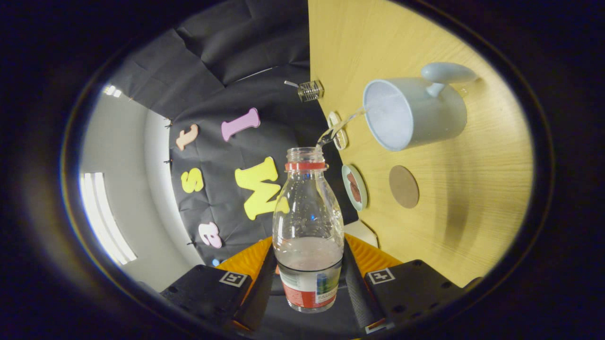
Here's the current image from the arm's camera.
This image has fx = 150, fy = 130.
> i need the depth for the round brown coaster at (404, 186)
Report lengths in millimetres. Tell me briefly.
Looks like 253 mm.
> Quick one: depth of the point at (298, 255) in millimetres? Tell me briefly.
92 mm or so.
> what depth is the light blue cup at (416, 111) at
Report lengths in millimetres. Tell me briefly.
Roughly 79 mm.
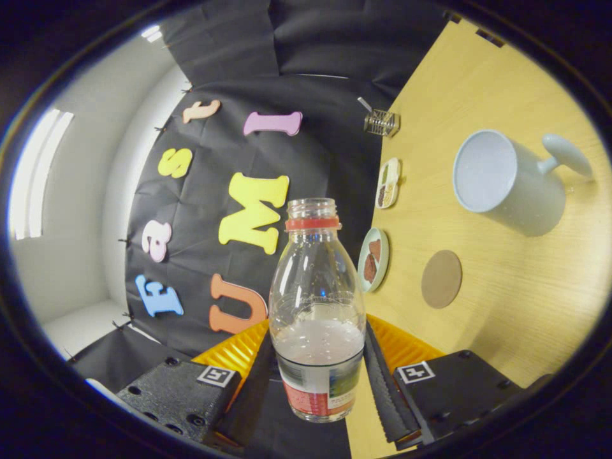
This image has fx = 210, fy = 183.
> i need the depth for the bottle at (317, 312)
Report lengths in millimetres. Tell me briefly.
Looks like 94 mm.
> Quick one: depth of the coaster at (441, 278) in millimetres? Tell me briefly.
257 mm or so.
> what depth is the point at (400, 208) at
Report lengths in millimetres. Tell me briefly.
Roughly 506 mm.
